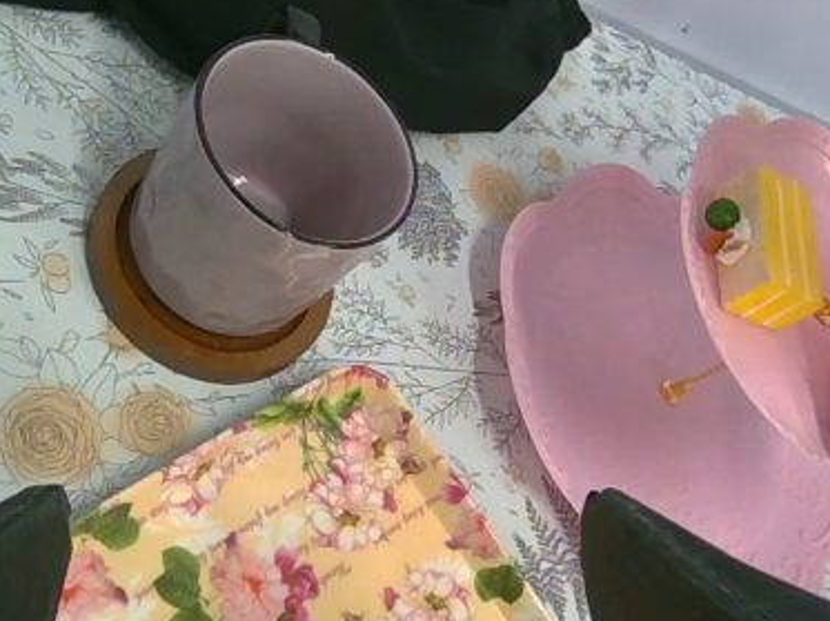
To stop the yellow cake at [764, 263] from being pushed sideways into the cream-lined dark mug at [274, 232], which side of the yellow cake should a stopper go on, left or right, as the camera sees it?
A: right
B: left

B

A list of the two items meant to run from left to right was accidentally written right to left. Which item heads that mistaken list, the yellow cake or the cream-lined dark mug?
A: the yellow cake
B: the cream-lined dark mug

A

